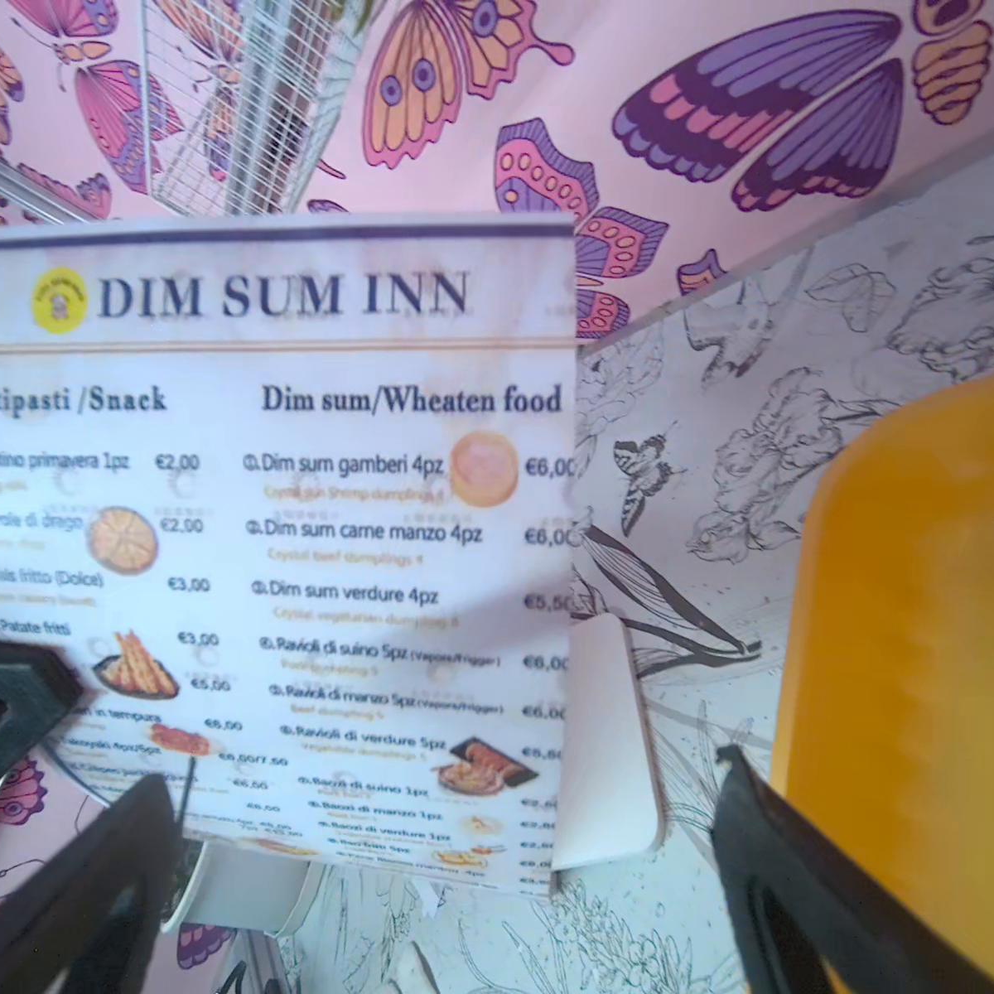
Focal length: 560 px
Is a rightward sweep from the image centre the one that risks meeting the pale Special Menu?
no
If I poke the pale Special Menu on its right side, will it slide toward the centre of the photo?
no
